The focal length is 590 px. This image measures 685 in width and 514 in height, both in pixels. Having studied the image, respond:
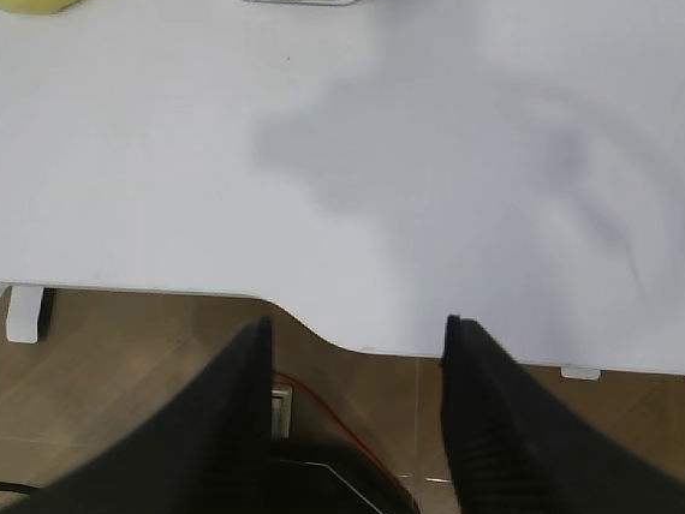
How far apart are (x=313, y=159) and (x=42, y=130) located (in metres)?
0.152

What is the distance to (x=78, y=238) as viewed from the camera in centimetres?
31.6

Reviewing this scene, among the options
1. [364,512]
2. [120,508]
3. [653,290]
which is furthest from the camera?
[364,512]

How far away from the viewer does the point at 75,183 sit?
1.056ft

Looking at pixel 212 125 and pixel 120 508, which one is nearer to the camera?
pixel 120 508

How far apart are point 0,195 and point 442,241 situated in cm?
23.8

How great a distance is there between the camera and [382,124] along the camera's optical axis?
12.10 inches

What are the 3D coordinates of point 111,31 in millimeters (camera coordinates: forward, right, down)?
(336, -131, -128)

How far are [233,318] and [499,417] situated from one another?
1051 mm

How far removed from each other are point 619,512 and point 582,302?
0.235m

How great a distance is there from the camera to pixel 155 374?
1106 millimetres

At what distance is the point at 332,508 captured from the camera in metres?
0.908

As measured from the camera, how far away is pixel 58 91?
33.3 centimetres

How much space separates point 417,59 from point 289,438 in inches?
34.33

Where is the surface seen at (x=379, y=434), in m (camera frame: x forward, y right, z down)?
(1.053, 0.065, 0.312)

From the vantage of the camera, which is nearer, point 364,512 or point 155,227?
point 155,227

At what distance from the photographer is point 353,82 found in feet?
1.028

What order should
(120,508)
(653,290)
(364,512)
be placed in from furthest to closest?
(364,512), (653,290), (120,508)

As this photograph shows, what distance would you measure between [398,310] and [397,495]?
2.720 feet

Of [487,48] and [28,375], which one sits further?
[28,375]

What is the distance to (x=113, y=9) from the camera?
1.110 ft

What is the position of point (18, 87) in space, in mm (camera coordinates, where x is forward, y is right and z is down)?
(337, -182, -96)

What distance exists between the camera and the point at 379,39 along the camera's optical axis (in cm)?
31.6
